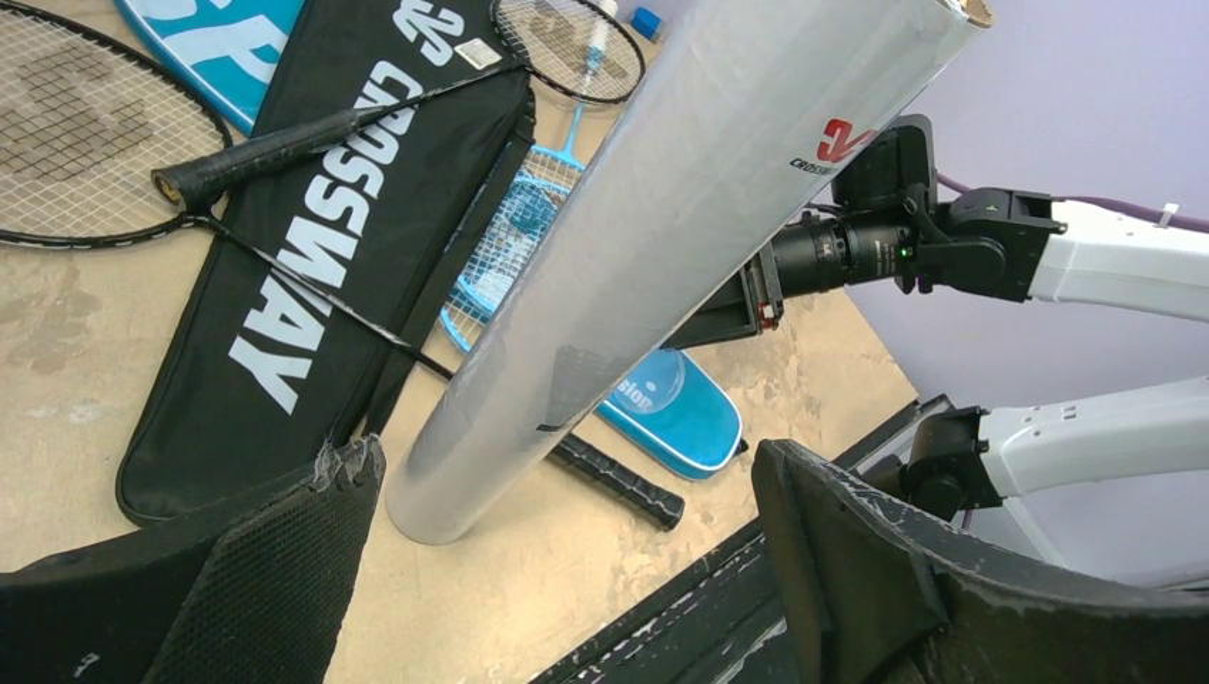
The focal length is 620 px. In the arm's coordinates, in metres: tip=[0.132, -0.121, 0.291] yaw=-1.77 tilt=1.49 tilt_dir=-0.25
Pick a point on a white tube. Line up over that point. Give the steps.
White tube: pixel (716, 157)
Where the gripper would land: (358, 658)
Error right in the picture ≈ 0.014 m
Error up in the picture ≈ 0.068 m
Picture right, in the arm's axes = (cos(yaw), sin(yaw)) = (cos(-1.77), sin(-1.77)) = (-0.198, -0.980)
Picture up, in the arm's axes = (-sin(yaw), cos(yaw)) = (0.980, -0.198)
Move = error right × picture right + error up × picture up = 0.014 × (-0.198, -0.980) + 0.068 × (0.980, -0.198) = (0.064, -0.027) m
New position = tip + move = (0.132, -0.121) + (0.064, -0.027) = (0.196, -0.148) m
Length of the move = √(0.064² + (-0.027)²) = 0.069 m
Lined up before the move (within 0.02 m)? 0.069 ≥ 0.02, so no
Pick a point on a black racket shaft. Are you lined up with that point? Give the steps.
Black racket shaft: pixel (190, 181)
Where the gripper would land: (358, 658)
Error right in the picture ≈ -0.182 m
Error up in the picture ≈ 0.264 m
Picture right, in the arm's axes = (cos(yaw), sin(yaw)) = (cos(-1.77), sin(-1.77)) = (-0.198, -0.980)
Picture up, in the arm's axes = (-sin(yaw), cos(yaw)) = (0.980, -0.198)
Move = error right × picture right + error up × picture up = -0.182 × (-0.198, -0.980) + 0.264 × (0.980, -0.198) = (0.295, 0.126) m
New position = tip + move = (0.132, -0.121) + (0.295, 0.126) = (0.427, 0.005) m
Length of the move = √(0.295² + 0.126²) = 0.321 m
Lined up (within 0.02 m)? 0.321 ≥ 0.02, so no
